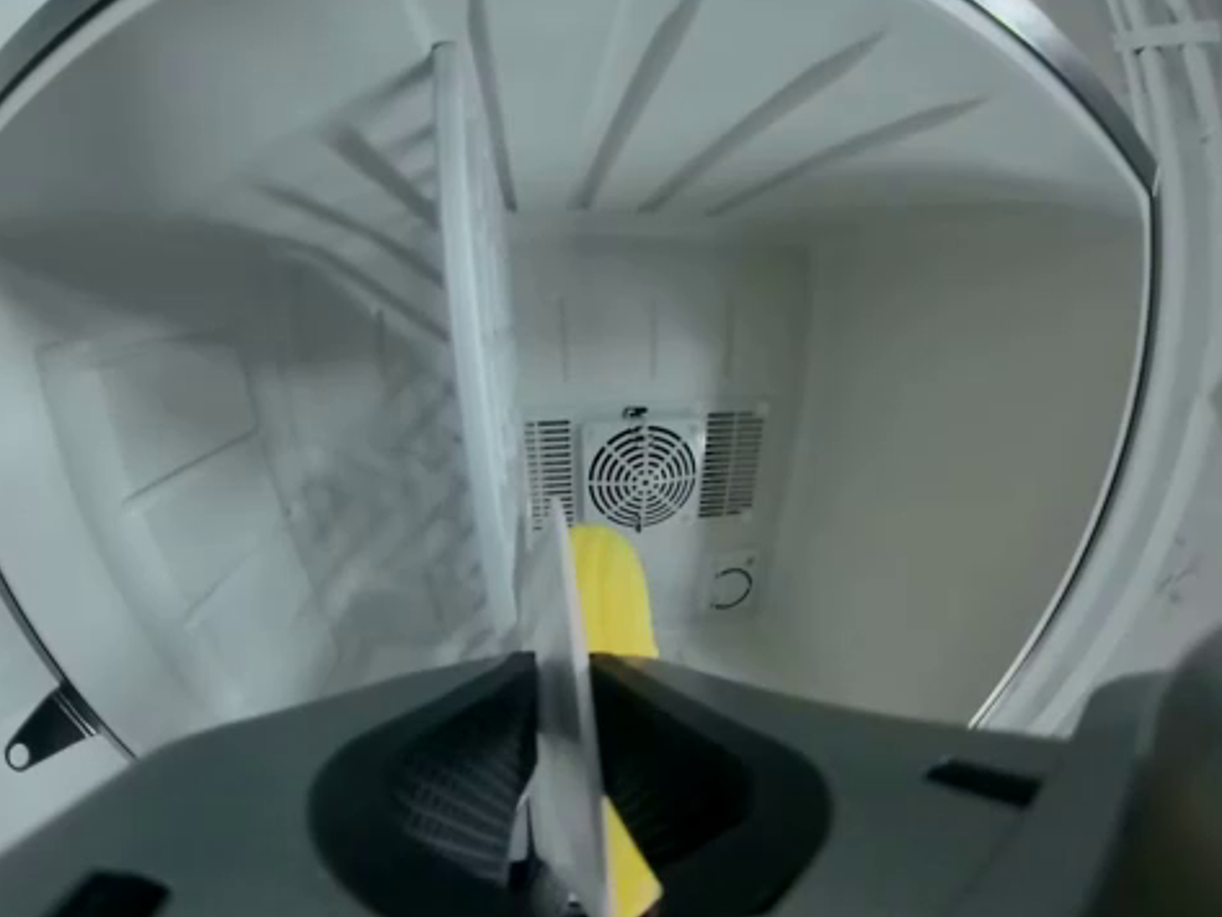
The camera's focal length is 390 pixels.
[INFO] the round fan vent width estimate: 78 mm
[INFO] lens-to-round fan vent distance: 277 mm
